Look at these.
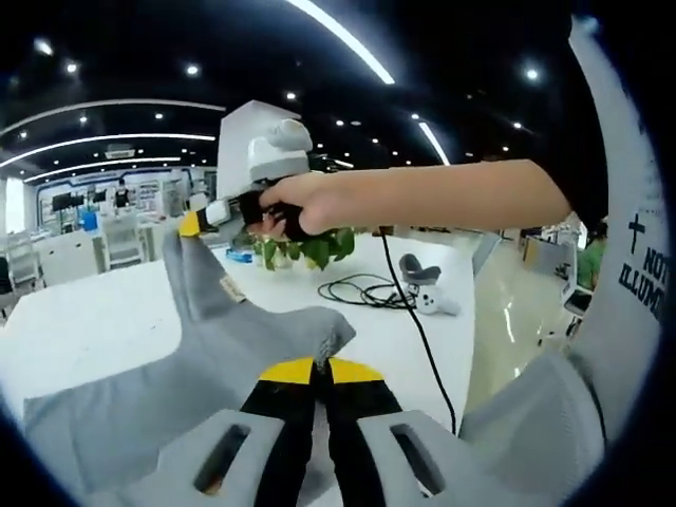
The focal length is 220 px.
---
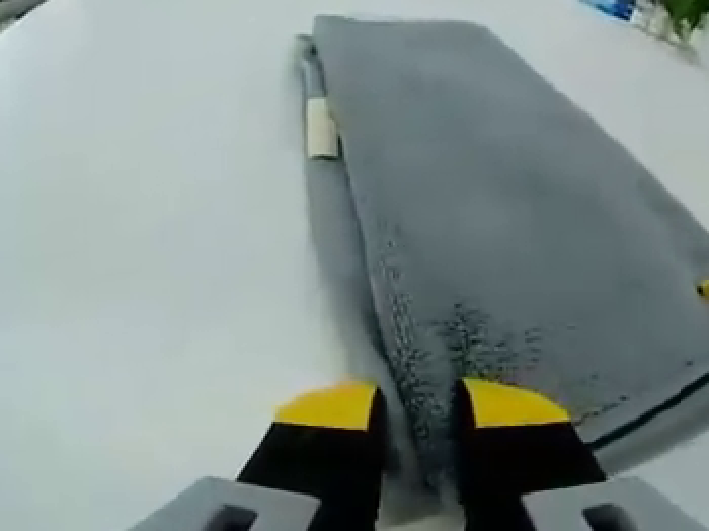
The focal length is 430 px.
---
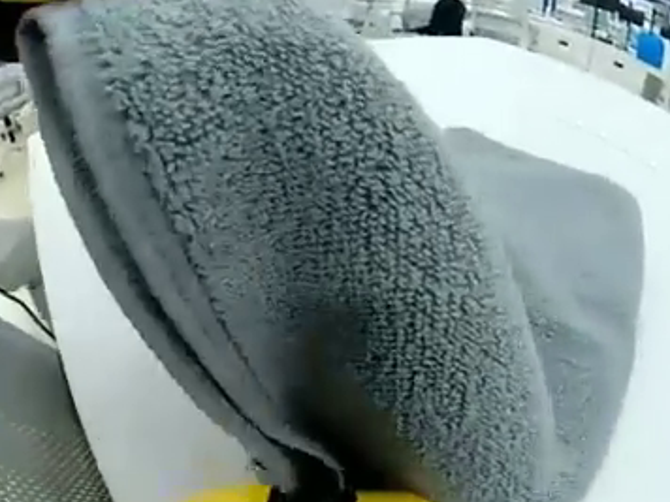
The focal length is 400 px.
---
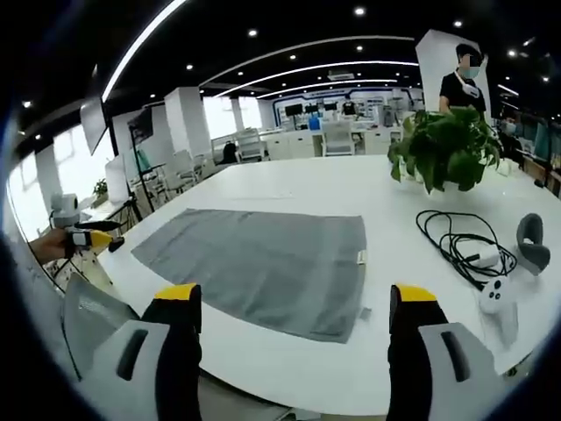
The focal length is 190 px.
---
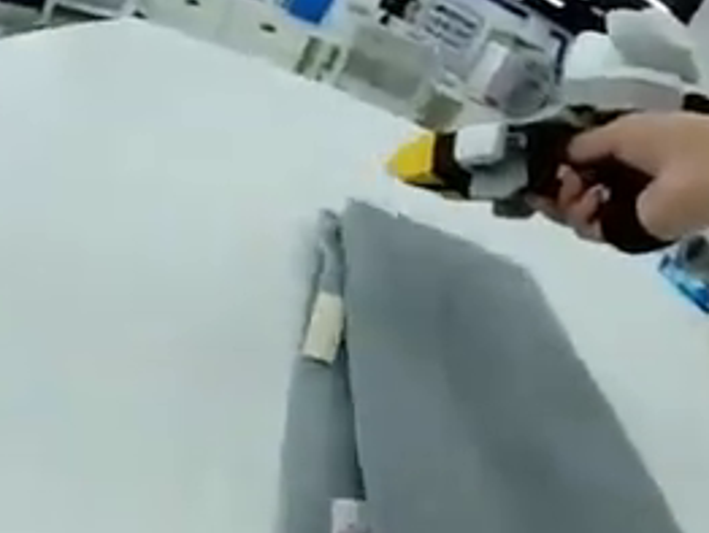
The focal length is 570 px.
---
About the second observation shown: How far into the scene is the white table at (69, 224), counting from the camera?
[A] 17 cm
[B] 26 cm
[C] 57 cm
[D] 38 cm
A
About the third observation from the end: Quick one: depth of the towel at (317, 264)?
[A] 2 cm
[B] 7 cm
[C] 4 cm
B
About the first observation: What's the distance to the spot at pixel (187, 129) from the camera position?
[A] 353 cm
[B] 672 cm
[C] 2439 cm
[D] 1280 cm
A
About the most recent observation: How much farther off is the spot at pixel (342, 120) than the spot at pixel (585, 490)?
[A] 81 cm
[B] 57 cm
B
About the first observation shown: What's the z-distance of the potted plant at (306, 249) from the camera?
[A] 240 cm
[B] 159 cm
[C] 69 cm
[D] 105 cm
C
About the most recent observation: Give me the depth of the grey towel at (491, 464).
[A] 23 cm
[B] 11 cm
A
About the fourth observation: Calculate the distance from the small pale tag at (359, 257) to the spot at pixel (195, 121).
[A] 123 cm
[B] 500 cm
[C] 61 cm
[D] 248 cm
B
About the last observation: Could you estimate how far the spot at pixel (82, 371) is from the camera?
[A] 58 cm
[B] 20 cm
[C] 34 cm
B
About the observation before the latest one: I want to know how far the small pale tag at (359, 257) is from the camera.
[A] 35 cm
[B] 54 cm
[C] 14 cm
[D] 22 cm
A
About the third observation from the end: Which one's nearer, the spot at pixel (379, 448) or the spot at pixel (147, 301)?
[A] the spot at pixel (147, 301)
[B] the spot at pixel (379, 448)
A
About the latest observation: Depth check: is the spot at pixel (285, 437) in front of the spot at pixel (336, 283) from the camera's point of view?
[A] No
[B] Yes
B
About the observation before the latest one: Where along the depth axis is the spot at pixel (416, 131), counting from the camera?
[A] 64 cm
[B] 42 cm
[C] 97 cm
B
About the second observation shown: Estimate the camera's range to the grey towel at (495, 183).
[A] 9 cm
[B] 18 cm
B
